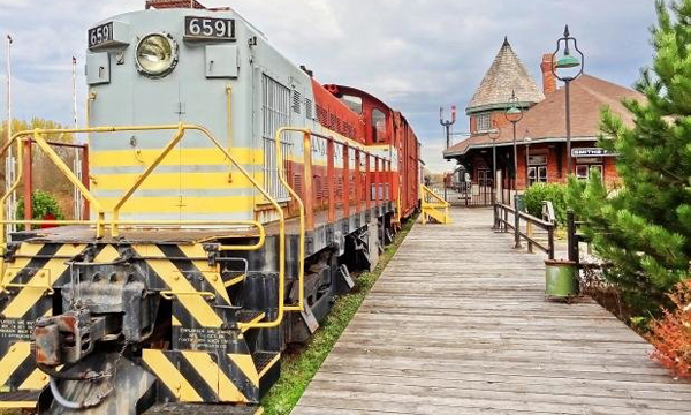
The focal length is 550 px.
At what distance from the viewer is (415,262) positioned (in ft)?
35.1

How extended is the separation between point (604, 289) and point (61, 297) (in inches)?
269

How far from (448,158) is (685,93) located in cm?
2621

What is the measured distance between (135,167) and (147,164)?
0.40 ft

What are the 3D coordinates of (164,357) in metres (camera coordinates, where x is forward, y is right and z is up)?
(3.71, -1.23, -1.02)

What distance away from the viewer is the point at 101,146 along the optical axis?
4.94 metres

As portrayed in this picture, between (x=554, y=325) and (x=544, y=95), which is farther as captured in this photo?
(x=544, y=95)

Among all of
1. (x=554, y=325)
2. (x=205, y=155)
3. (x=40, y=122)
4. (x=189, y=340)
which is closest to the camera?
(x=189, y=340)

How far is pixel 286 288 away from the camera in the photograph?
188 inches

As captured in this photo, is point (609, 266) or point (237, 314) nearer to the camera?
point (237, 314)

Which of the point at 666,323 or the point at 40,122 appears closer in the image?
the point at 666,323

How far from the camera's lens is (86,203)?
18.0ft

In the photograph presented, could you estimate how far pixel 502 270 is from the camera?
9.66 meters

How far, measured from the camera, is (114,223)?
147 inches

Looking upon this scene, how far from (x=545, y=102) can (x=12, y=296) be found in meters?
27.8

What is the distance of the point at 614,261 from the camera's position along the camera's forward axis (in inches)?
253

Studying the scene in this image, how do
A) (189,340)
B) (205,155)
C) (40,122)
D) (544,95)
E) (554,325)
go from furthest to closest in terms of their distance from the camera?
1. (544,95)
2. (40,122)
3. (554,325)
4. (205,155)
5. (189,340)

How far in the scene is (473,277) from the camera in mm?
9156

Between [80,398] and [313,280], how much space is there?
89.6 inches

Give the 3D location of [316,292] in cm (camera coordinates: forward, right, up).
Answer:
(550, -30, -85)

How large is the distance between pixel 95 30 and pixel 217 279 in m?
2.77

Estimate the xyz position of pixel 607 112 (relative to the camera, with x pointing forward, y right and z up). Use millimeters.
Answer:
(6535, 3125, 1133)

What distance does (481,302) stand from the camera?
24.2ft
